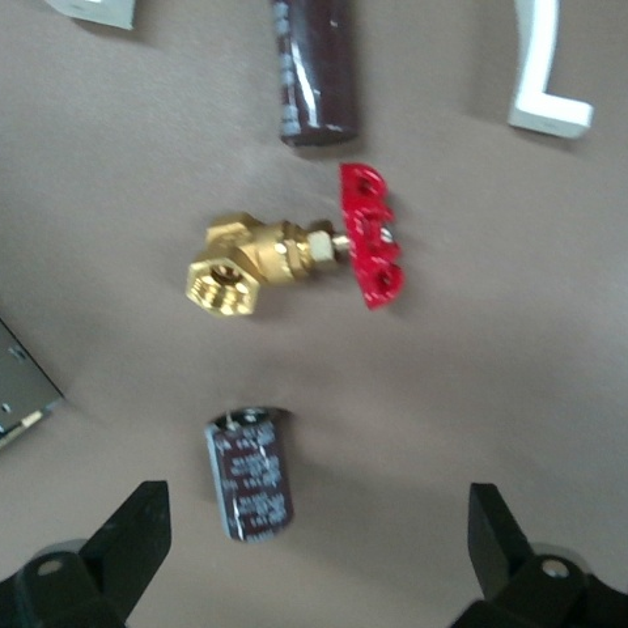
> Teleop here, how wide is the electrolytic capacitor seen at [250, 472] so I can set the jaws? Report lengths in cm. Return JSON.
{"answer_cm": 2.9}
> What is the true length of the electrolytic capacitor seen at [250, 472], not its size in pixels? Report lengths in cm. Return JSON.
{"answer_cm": 5.2}
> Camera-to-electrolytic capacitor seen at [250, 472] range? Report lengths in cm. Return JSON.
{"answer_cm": 19.7}
